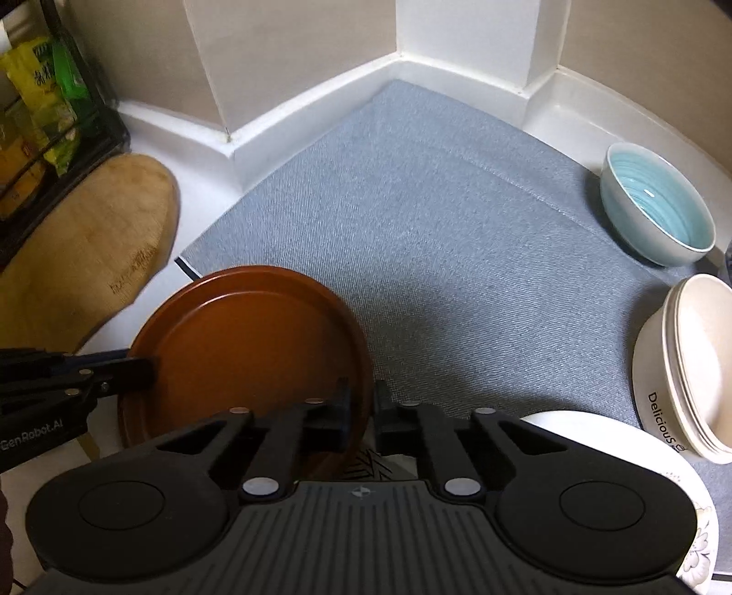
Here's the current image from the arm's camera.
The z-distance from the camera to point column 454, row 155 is 0.26 metres.
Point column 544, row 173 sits 0.25 metres from the camera.
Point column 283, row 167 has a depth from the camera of 0.26 metres.
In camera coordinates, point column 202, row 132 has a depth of 0.24 metres.
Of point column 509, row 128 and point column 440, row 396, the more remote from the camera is point column 509, row 128.
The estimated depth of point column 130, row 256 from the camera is 0.23 metres.
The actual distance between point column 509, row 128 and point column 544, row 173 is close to 0.06 metres.
